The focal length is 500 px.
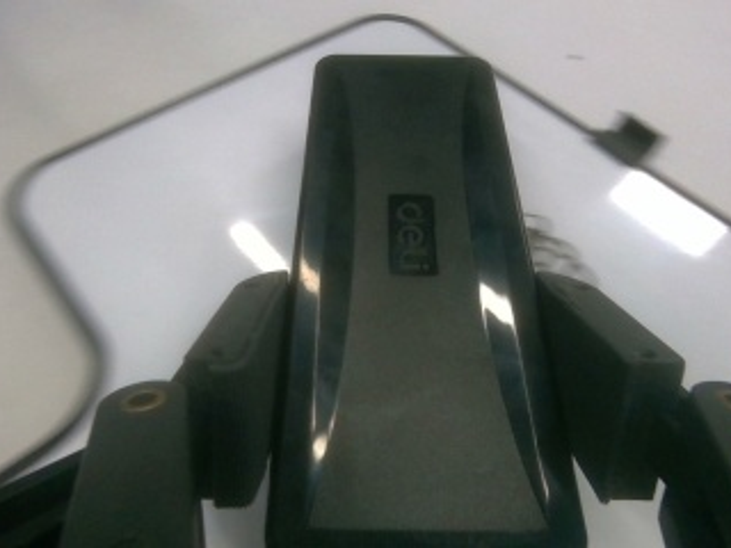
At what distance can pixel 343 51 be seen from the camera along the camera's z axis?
19.0cm

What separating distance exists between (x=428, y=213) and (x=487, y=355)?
1.16 inches

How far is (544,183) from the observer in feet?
0.51

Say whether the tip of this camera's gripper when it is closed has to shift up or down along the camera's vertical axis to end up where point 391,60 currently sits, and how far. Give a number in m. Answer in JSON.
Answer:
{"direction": "up", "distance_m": 0.060}

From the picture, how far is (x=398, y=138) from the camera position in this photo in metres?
0.10

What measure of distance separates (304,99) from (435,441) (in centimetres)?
13.5

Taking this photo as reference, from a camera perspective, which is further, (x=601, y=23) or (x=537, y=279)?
(x=601, y=23)

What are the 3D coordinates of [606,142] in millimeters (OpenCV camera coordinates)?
(82, -45, 169)

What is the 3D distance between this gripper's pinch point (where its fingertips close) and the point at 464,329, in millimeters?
31

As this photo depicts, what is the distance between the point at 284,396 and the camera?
7.8 cm

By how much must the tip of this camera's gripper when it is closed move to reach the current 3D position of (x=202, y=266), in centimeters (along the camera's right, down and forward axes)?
(-5.3, -0.9, 2.1)

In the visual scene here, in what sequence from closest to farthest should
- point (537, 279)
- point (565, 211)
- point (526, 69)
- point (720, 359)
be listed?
point (537, 279), point (720, 359), point (565, 211), point (526, 69)

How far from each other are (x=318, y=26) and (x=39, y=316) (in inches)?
6.00

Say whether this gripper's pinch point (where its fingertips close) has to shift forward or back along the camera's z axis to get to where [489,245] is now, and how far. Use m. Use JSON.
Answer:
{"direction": "back", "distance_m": 0.021}

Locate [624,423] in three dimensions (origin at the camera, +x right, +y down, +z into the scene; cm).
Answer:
(3.5, 2.0, 6.6)

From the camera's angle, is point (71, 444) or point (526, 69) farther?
point (526, 69)

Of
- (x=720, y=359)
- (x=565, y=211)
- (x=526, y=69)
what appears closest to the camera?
(x=720, y=359)

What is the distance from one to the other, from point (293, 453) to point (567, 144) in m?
0.14

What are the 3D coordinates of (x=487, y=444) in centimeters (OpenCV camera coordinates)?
(1.8, 2.5, 7.3)

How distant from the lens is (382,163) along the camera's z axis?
10.1 centimetres

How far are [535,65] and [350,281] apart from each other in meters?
0.16

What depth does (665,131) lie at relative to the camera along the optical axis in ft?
0.60

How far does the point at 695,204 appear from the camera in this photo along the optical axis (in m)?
0.15

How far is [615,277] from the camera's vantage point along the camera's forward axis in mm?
138

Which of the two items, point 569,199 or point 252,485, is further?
point 569,199

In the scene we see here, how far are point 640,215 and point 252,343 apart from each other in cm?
13.3

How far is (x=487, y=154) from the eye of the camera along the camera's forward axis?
103mm
